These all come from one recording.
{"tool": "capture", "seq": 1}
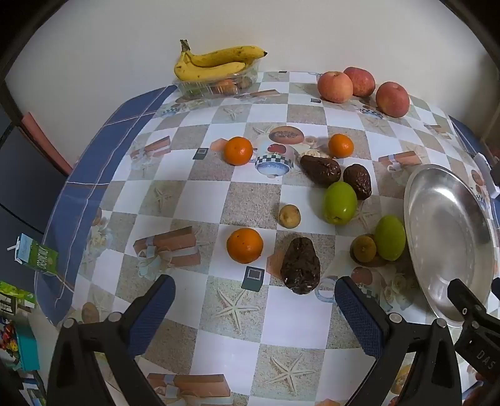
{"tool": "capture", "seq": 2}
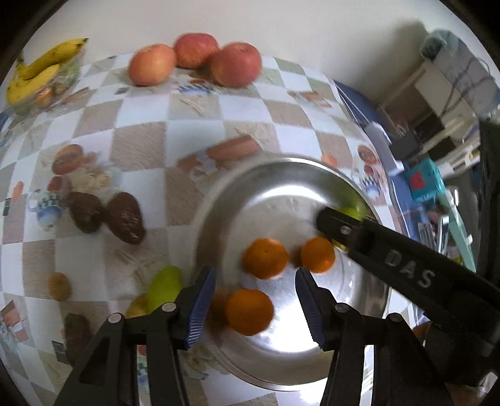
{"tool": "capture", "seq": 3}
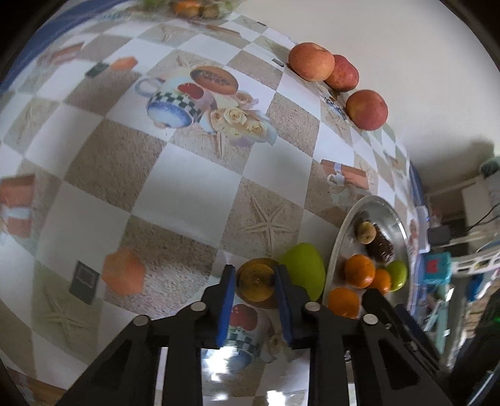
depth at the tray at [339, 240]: 141 mm
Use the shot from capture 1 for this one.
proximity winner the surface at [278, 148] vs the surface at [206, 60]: the surface at [278, 148]
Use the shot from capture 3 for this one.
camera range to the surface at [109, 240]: 96 mm
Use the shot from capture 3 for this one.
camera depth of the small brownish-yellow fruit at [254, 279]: 121 mm
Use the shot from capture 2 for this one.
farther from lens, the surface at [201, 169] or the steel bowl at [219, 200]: the surface at [201, 169]
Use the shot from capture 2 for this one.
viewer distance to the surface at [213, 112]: 201 mm
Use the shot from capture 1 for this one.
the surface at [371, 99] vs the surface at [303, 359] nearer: the surface at [303, 359]
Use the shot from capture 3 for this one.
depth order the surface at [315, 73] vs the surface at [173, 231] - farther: the surface at [315, 73]
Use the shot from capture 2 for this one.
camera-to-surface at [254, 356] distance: 133 mm
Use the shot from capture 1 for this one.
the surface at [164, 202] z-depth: 242 mm
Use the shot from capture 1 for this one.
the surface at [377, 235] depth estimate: 166 mm
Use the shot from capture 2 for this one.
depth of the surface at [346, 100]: 349 mm
